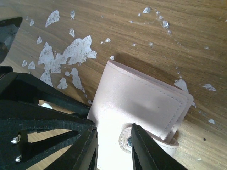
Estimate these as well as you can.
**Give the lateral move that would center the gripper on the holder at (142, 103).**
2.2 centimetres right, roughly.

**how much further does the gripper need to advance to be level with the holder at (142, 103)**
2.3 centimetres in the pointing direction.

